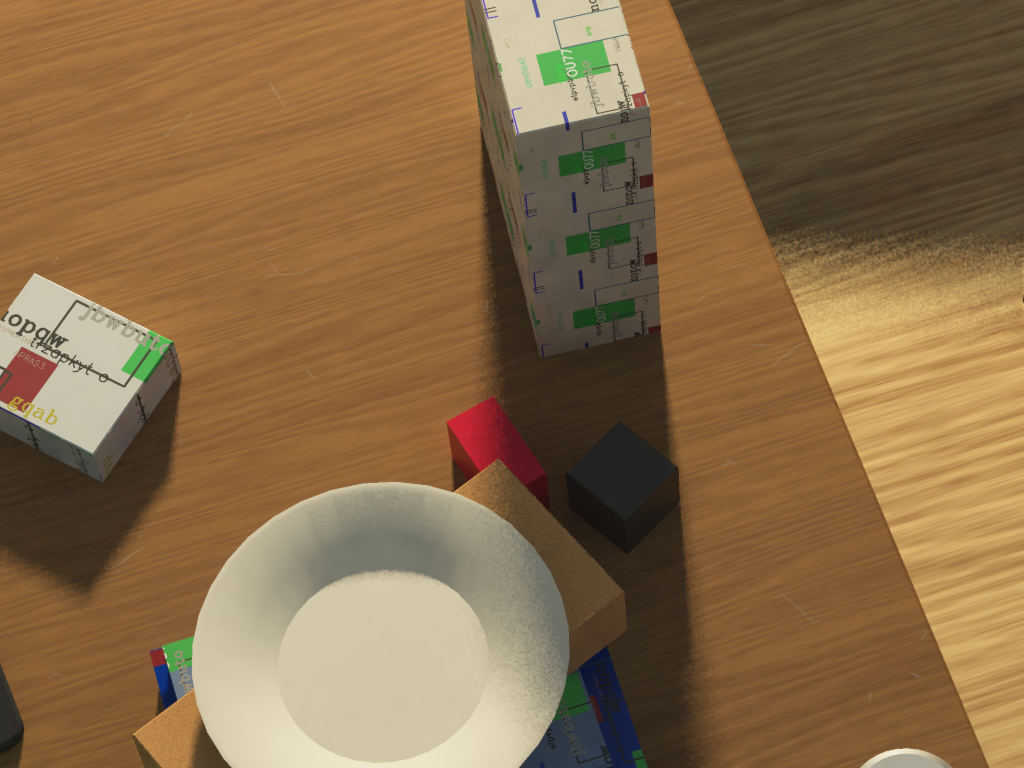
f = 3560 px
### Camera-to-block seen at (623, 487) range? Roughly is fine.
171 cm

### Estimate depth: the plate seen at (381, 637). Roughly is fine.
162 cm

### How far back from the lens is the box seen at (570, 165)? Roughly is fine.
164 cm

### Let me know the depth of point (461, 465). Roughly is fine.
175 cm

